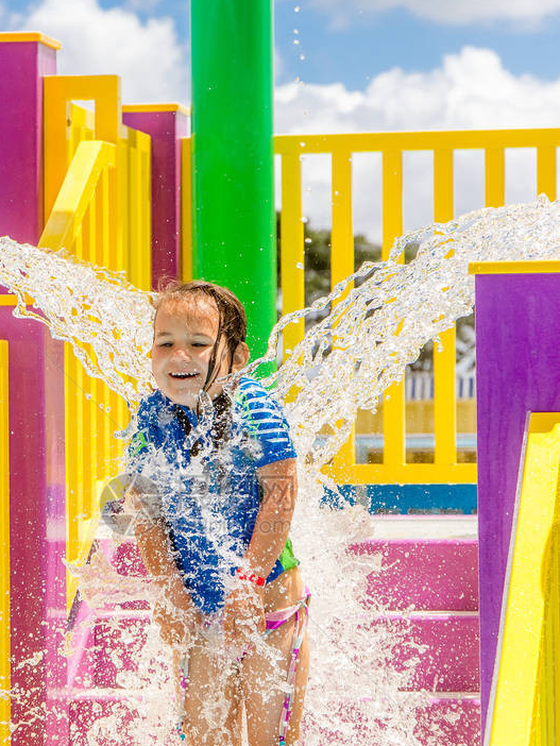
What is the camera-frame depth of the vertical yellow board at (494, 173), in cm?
1085.9
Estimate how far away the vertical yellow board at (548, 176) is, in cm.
1082.8
